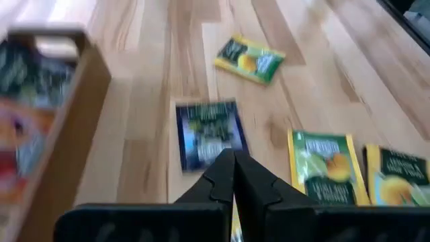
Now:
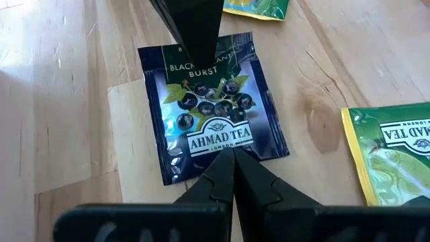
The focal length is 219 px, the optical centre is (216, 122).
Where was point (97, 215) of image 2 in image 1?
on the gripper
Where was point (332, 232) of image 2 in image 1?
on the gripper
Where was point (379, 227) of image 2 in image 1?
on the gripper
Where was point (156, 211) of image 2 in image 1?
on the gripper
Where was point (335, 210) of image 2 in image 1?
on the gripper
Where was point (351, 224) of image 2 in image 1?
on the gripper
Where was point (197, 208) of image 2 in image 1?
on the gripper
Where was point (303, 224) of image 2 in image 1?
on the gripper
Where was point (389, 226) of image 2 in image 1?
on the gripper
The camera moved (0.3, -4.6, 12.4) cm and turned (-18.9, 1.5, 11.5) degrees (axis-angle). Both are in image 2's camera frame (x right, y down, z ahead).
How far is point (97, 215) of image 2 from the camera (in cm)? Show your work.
In image 1: it moves with the camera, so can't triangulate
Depth by eye ≈ 3.4 cm
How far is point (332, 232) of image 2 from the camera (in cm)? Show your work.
In image 1: it moves with the camera, so can't triangulate
Depth by eye ≈ 3.6 cm
